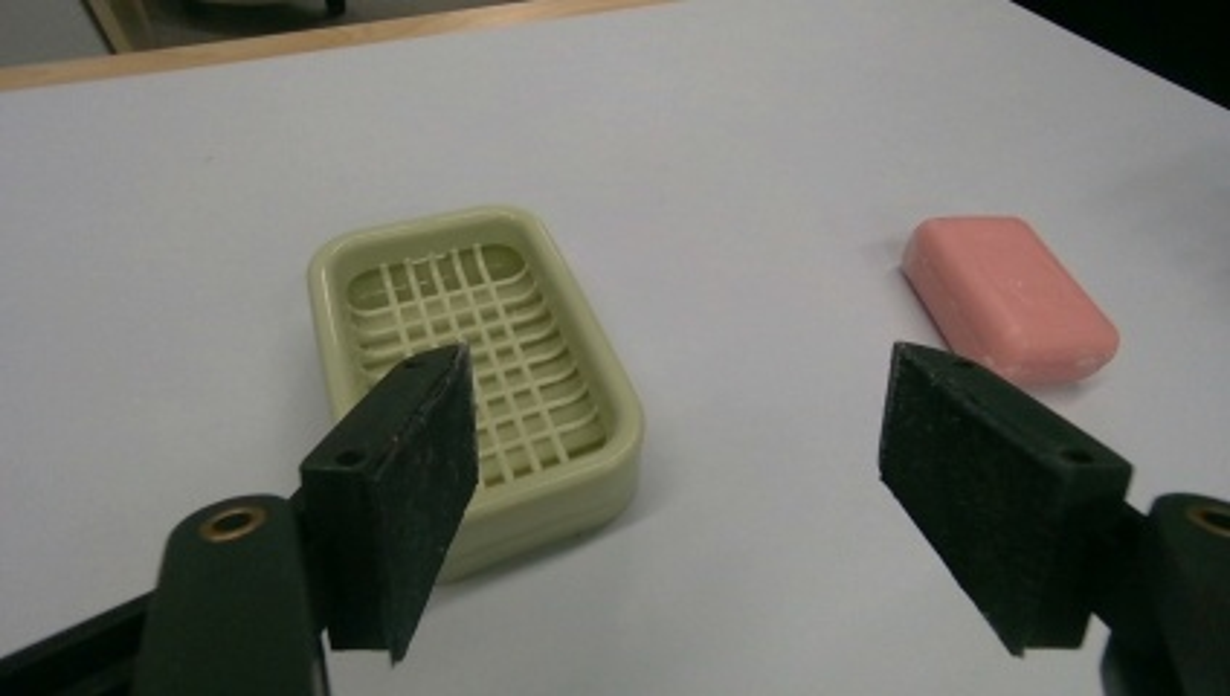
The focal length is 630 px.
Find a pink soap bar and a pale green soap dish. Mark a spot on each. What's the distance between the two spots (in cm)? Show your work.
Pink soap bar: at (1019, 317), depth ≈ 23.4 cm
Pale green soap dish: at (451, 279), depth ≈ 24.0 cm
Difference in the image plane ≈ 21.4 cm
Depth difference = 24.0 - 23.4 = 0.6 cm
Total distance = √(difference in the image plane² + depth difference²) = √(21.4² + 0.6²) = 21.4 cm
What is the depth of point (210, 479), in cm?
19.4
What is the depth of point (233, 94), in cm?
33.0
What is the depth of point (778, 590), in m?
0.19
